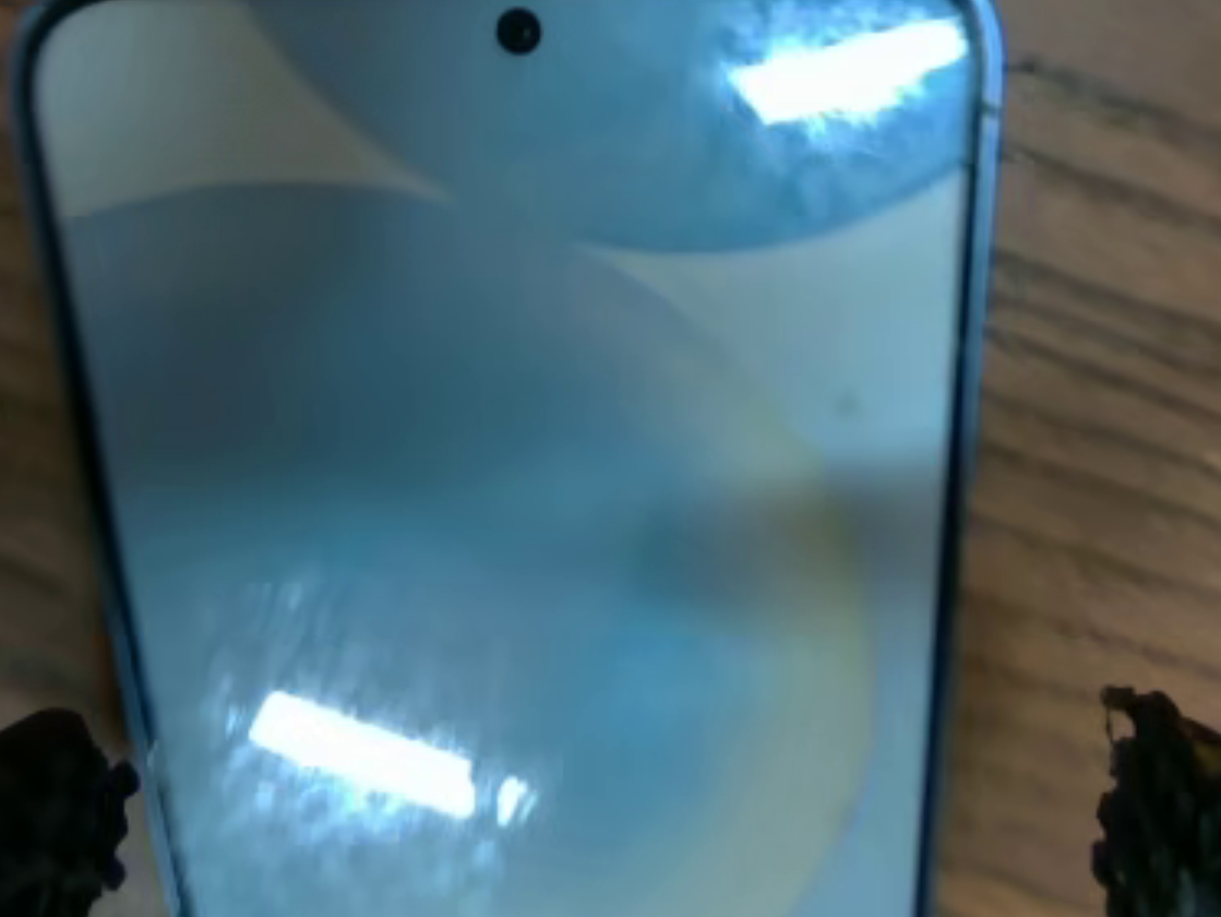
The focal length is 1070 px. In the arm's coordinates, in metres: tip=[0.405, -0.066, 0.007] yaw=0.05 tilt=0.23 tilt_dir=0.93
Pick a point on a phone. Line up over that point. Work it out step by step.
Phone: at (518, 237)
Spot straight below the gripper: (599, 731)
Offset right in the picture ≈ -0.007 m
Offset up in the picture ≈ 0.046 m
Picture right, in the arm's axes = (cos(yaw), sin(yaw)) = (cos(0.05), sin(0.05)) = (0.999, 0.050)
Picture up, in the arm's axes = (-sin(yaw), cos(yaw)) = (-0.050, 0.999)
Move = offset right · picture right + offset up · picture up = -0.007 · (0.999, 0.050) + 0.046 · (-0.050, 0.999) = (-0.009, 0.046) m
New position = tip + move = (0.405, -0.066) + (-0.009, 0.046) = (0.396, -0.020) m
Distance to move = √((-0.009)² + 0.046²) = 0.047 m
Already lined up (within 0.02 m)? 0.047 ≥ 0.02, so no
